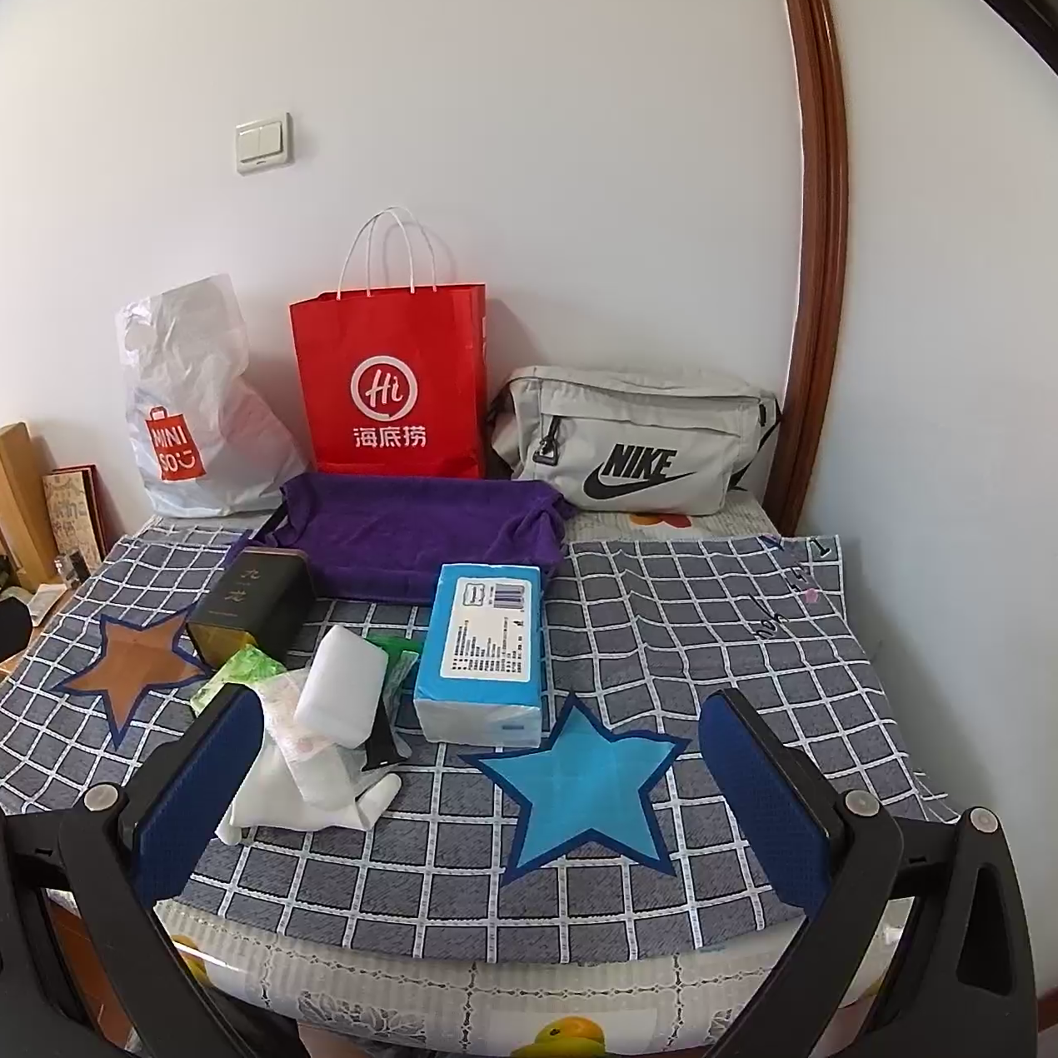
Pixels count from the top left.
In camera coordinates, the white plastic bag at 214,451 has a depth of 574 mm.
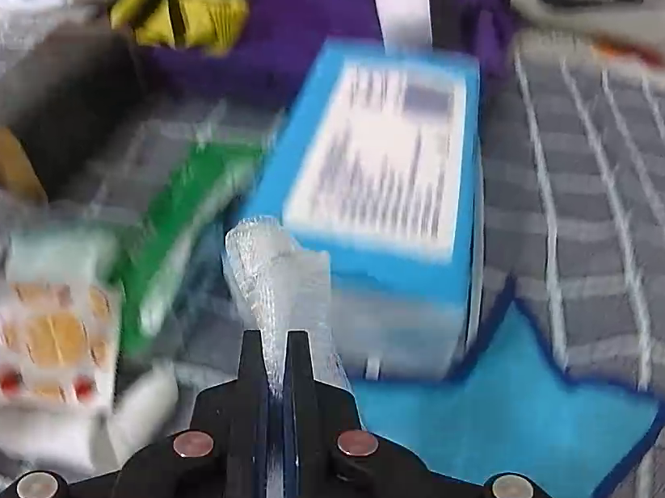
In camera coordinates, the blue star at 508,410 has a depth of 177 mm.
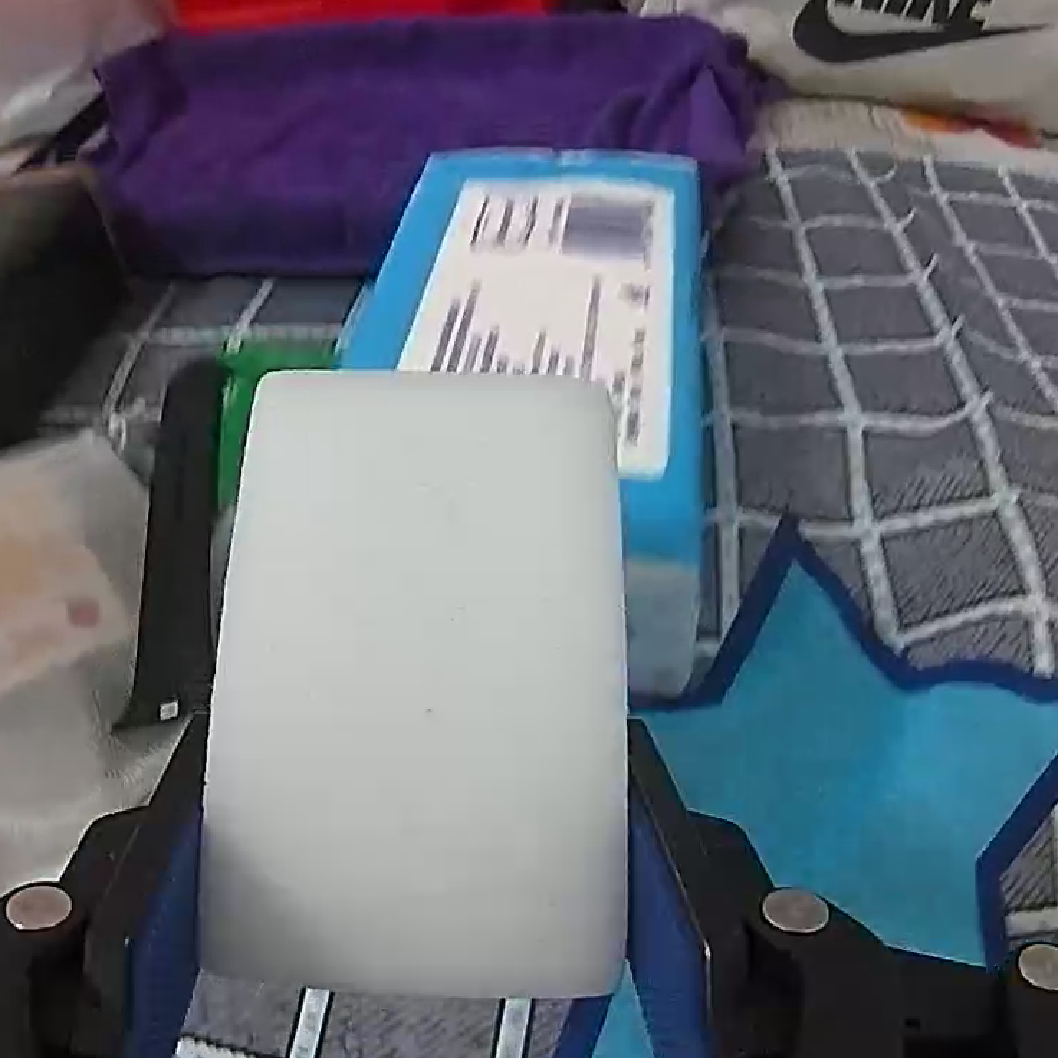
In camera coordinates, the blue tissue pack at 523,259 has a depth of 229 mm.
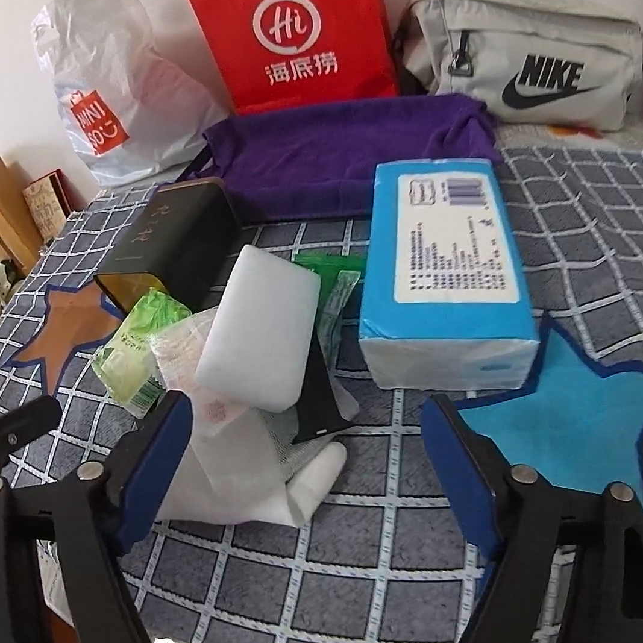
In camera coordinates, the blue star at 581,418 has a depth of 157 mm.
